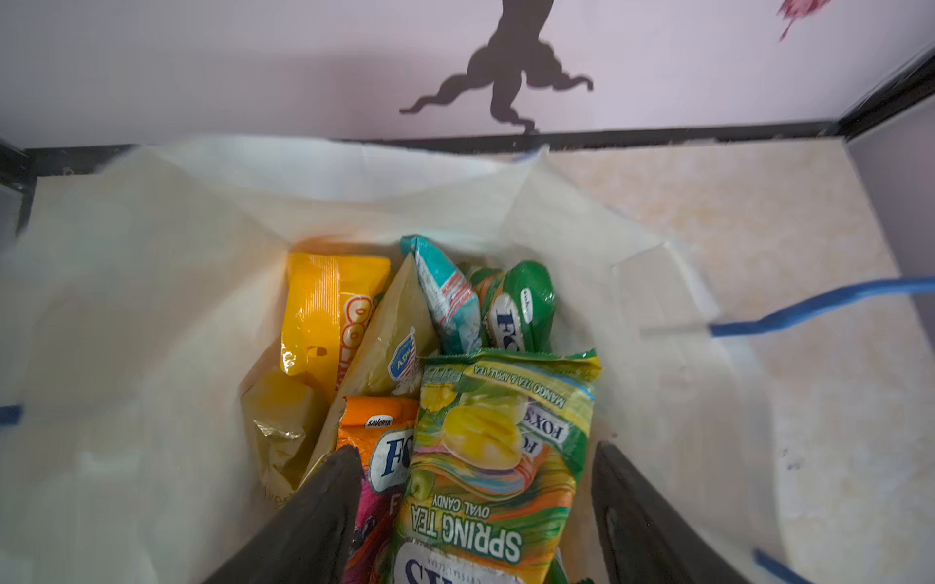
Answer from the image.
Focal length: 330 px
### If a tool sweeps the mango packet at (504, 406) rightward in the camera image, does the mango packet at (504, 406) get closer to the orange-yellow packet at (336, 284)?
no

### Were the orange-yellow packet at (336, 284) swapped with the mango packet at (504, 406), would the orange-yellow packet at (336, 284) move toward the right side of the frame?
yes

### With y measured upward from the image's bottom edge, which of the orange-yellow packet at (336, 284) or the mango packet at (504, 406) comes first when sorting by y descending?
the orange-yellow packet

